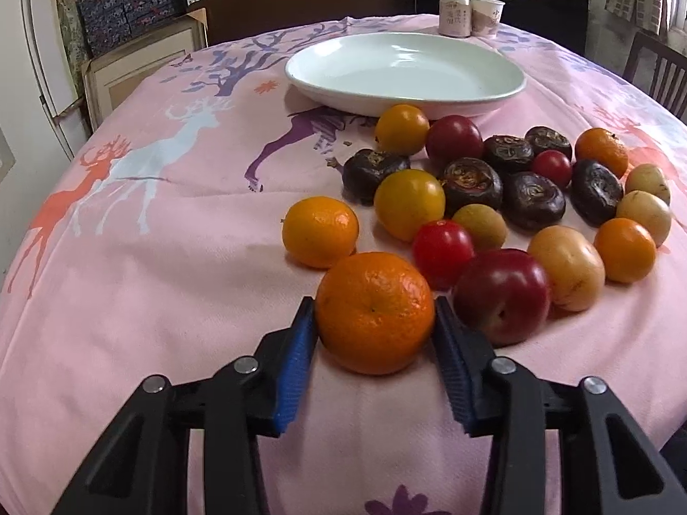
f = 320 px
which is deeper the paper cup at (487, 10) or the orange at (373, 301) paper cup
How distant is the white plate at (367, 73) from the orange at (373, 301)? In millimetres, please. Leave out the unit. 316
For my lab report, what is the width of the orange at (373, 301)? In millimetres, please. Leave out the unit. 41
